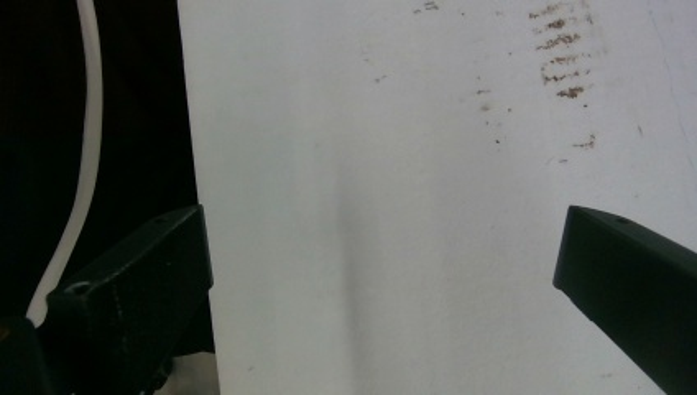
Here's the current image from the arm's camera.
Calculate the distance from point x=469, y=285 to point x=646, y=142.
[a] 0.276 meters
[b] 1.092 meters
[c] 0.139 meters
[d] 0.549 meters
c

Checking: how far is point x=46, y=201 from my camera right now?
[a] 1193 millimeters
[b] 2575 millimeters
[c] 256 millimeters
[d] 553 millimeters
c

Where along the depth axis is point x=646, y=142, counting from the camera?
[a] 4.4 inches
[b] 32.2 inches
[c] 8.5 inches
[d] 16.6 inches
c

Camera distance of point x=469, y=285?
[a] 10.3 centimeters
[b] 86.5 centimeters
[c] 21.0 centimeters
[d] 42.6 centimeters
c

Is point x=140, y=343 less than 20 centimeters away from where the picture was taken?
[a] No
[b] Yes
b

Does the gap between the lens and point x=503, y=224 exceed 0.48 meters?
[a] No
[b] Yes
a

